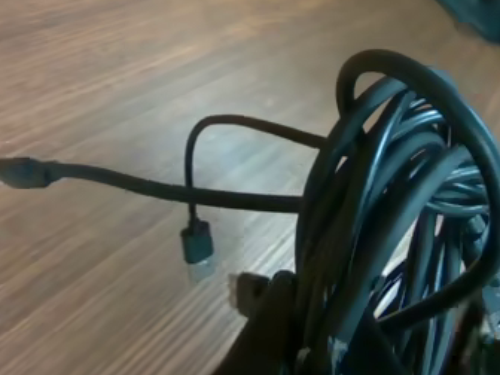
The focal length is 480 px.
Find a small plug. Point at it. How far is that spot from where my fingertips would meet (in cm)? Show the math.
Where the fingertips would meet: at (311, 295), depth ≈ 9.5 cm
Small plug: at (194, 234), depth ≈ 30.8 cm
Ahead = object depth - fingertip depth = 30.8 - 9.5 = 21.3 cm
Right of the fingertips ≈ -7.7 cm
Down from the fingertips ≈ 3.6 cm
Straight-line distance = √(ahead² + right² + down²) = √(21.3² + (-7.7)² + 3.6²) = 22.9 cm
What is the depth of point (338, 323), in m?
0.07
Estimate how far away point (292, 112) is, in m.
0.41
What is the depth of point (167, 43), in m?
0.34
